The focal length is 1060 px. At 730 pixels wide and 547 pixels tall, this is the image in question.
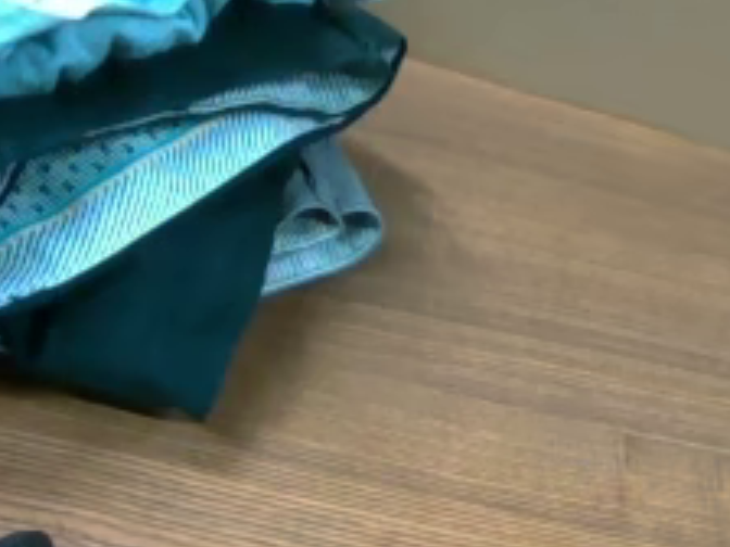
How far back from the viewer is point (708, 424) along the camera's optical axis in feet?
1.296

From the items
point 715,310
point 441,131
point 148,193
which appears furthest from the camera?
point 441,131

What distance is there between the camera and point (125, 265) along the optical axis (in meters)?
0.318

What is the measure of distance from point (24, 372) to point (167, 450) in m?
0.052

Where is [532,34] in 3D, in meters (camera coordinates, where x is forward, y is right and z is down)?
(0.591, 0.096, -0.136)

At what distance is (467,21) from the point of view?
0.593 metres

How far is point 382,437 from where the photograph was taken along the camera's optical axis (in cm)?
35.7

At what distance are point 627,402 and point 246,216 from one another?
6.31 inches

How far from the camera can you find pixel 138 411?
1.140ft

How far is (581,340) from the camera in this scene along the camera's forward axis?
1.387 ft

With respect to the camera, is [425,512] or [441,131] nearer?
[425,512]

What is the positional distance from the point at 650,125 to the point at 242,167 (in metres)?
0.340

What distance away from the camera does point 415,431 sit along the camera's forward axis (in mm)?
363

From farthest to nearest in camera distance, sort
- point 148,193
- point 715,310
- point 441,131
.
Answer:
point 441,131 > point 715,310 > point 148,193

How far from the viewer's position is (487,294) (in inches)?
17.13

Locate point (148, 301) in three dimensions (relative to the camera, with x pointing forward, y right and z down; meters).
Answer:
(0.319, -0.059, 0.007)

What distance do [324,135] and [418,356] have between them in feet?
0.287

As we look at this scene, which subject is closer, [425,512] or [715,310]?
[425,512]

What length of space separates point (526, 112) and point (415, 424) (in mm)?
269

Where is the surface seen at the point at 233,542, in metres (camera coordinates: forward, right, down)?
(0.313, -0.034, 0.074)

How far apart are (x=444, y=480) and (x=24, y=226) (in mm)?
145

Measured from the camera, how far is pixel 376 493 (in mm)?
337
